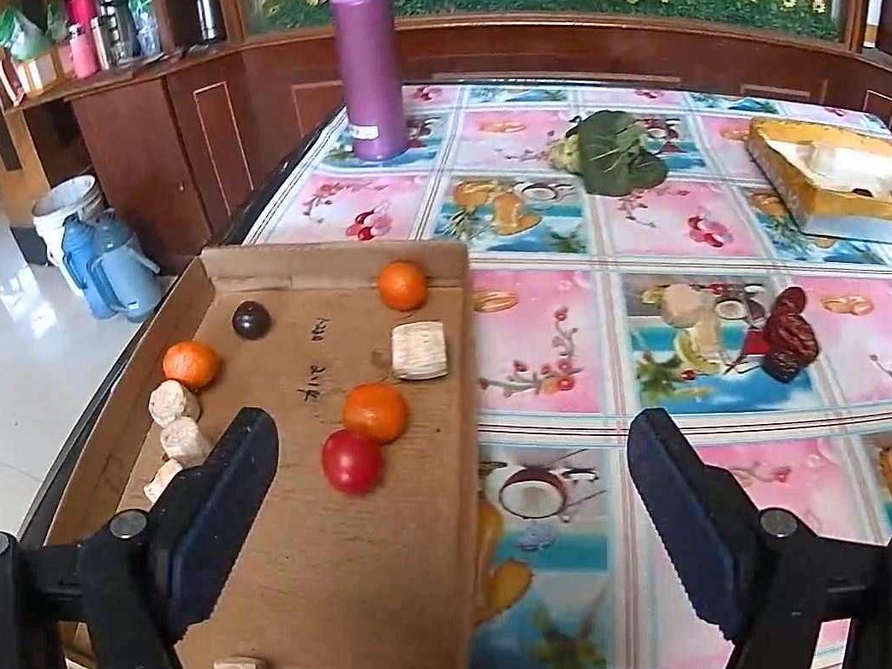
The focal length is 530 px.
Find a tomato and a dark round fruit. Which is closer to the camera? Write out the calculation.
Tomato: pixel (352, 462), depth ~ 23.3 cm
Dark round fruit: pixel (252, 319), depth ~ 32.9 cm
Depths: 23.3 < 32.9
Closer to the camera: tomato
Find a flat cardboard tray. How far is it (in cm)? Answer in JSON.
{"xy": [363, 594], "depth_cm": 20.1}
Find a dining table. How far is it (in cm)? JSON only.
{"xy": [714, 242], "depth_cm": 39.5}
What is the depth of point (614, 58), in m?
1.246
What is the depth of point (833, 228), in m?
0.381
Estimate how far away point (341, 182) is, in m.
0.516
